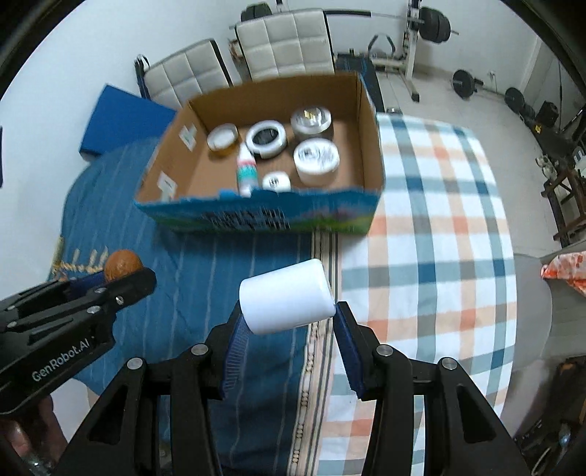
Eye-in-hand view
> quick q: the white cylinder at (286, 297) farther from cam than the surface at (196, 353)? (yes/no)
yes
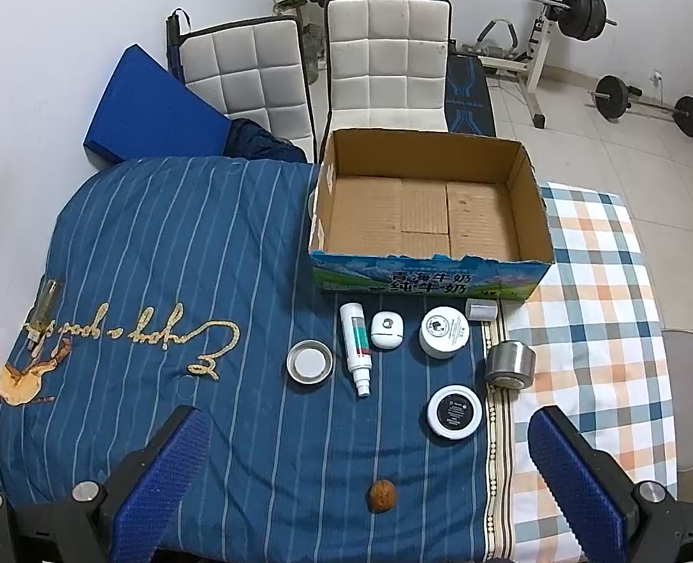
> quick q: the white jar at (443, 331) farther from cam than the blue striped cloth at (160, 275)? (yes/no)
no
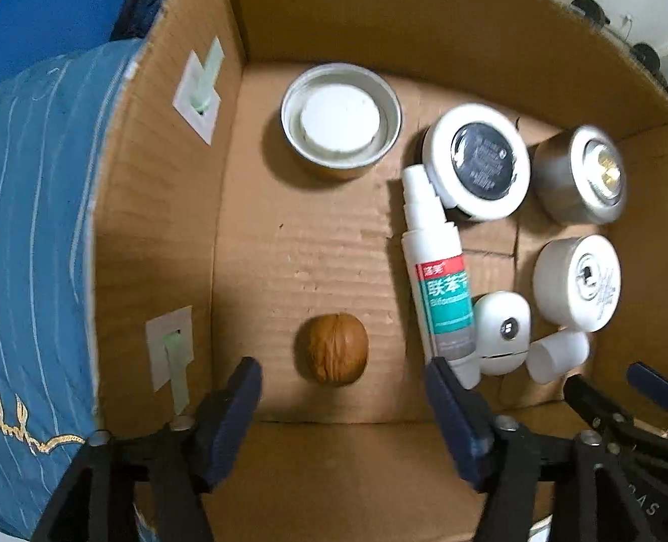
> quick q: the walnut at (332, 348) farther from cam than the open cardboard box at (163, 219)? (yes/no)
yes
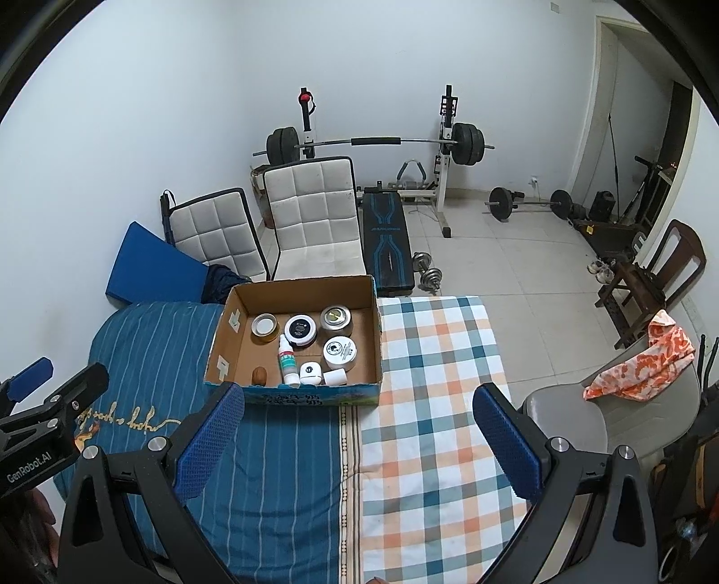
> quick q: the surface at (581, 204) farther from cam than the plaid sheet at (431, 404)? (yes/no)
yes
